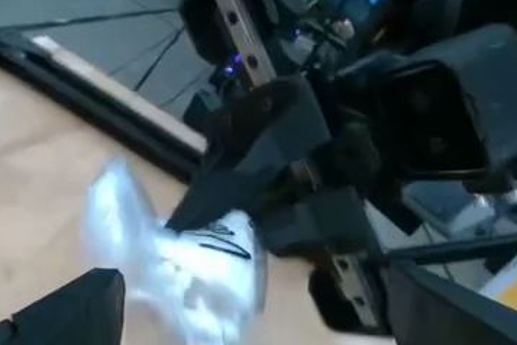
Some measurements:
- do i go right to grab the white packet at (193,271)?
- No.
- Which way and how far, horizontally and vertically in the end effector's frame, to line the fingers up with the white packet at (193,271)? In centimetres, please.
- To line the gripper up with the white packet at (193,271) in its own frame, it should move 1.6 centimetres left and 2.3 centimetres down.
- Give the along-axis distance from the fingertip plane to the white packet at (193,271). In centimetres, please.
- The axial distance from the jaws to the white packet at (193,271) is 4.2 centimetres.
